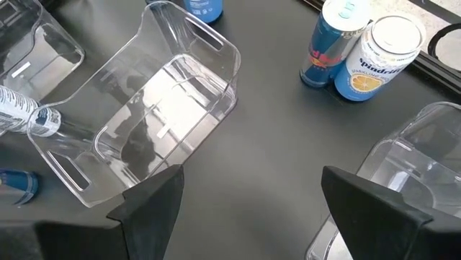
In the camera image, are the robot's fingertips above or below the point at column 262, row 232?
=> In the camera image, the robot's fingertips are above the point at column 262, row 232.
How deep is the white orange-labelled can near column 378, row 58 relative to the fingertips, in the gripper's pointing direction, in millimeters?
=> About 181 millimeters along the axis.
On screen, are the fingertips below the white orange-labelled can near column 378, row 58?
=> Yes.
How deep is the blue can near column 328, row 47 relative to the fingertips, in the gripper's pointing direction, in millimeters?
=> About 204 millimeters along the axis.
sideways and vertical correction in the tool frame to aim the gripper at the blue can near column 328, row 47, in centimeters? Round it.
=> It's 11 centimeters right and 5 centimeters up.
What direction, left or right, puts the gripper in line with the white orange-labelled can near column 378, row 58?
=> Hmm, right.
